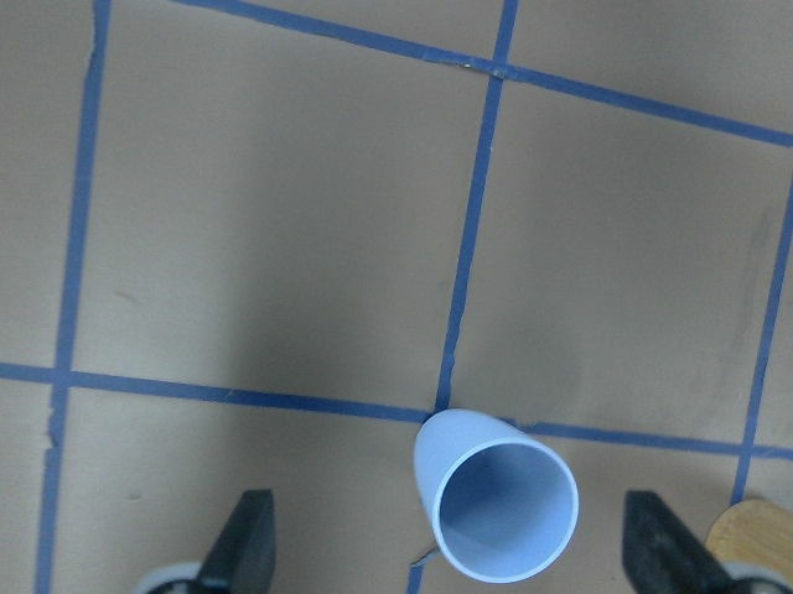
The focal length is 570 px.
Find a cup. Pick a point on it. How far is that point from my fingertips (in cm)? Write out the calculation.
Where the fingertips would meet: at (444, 505), depth ≈ 16.0 cm
Cup: at (499, 494), depth ≈ 37.2 cm
Ahead = object depth - fingertip depth = 37.2 - 16.0 = 21.2 cm
Right of the fingertips ≈ 5.2 cm
Down from the fingertips ≈ 6.9 cm
Total distance = sqrt(ahead^2 + right^2 + down^2) = sqrt(21.2^2 + 5.2^2 + 6.9^2) = 22.9 cm
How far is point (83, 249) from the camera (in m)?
0.345
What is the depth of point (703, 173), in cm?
40.9
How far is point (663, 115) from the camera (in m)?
0.401
